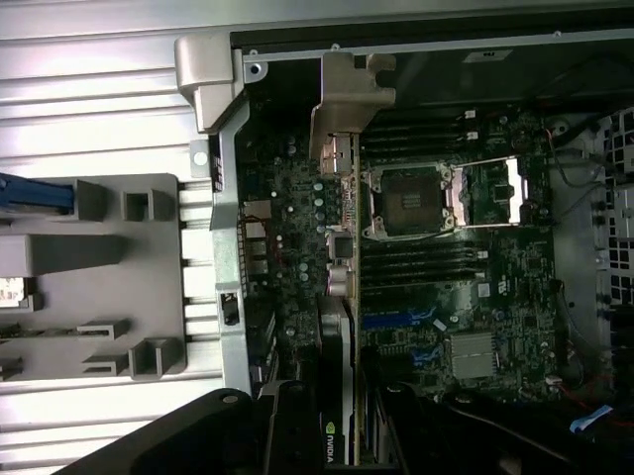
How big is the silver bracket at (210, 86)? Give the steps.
True span ≈ 5.8 cm
Edges: (207, 34), (213, 132)
Apparent span = √((213 − 207)² + (132 − 34)²) = 98 px
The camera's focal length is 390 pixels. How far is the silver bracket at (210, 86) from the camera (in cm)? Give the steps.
Depth = focal length × true span / apparent span = 390 × 5.8 / 98 = 23.1 cm
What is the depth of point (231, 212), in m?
0.246
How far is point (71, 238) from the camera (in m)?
0.314
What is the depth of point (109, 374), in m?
0.378
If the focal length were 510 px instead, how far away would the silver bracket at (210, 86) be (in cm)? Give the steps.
Depth = focal length × true span / apparent span = 510 × 5.8 / 98 = 30.2 cm
